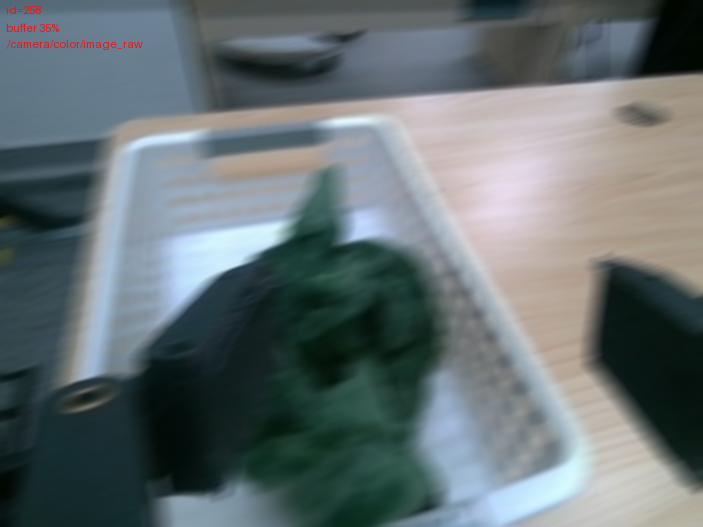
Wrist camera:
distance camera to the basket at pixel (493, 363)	21.6 cm
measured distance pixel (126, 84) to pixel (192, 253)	118.0 cm
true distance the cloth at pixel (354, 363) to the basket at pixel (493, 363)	6.4 cm
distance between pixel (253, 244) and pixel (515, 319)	18.8 cm
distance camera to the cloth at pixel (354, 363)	21.9 cm
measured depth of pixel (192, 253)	34.0 cm
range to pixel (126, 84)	130.8 cm
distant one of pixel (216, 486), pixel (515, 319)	pixel (515, 319)
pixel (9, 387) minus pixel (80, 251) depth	-26.0 cm
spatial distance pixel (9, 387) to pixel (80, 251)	37.7 cm
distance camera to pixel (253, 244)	34.7 cm
